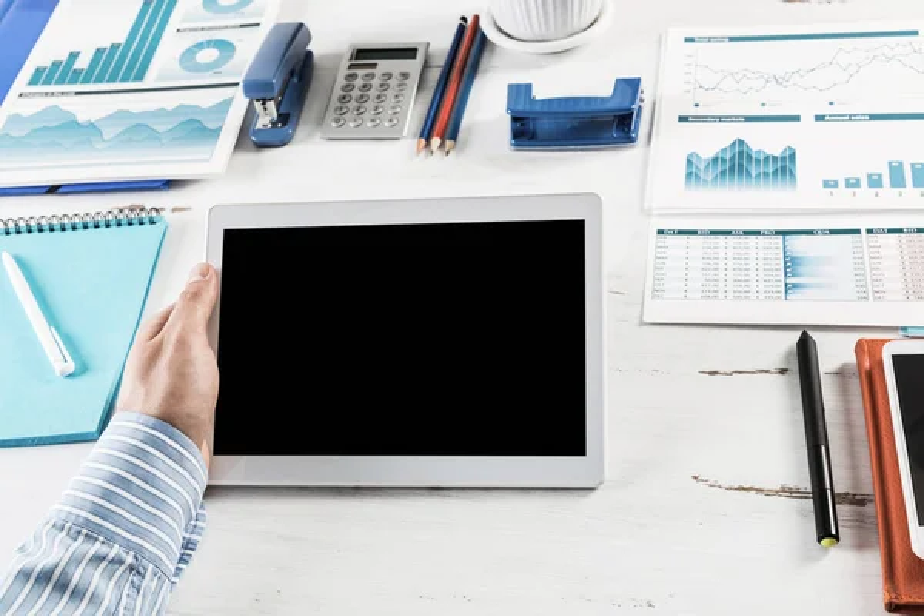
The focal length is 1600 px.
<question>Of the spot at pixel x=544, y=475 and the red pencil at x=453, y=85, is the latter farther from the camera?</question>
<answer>yes</answer>
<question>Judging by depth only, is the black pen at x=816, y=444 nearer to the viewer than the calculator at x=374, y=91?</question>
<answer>yes</answer>
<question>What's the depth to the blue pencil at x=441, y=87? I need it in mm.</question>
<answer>1316</answer>
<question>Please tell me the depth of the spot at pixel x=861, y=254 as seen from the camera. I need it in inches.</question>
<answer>45.3</answer>
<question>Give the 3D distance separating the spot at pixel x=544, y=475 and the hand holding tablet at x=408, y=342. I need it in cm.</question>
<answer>13.4</answer>
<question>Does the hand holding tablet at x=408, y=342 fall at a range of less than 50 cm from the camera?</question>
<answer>no</answer>
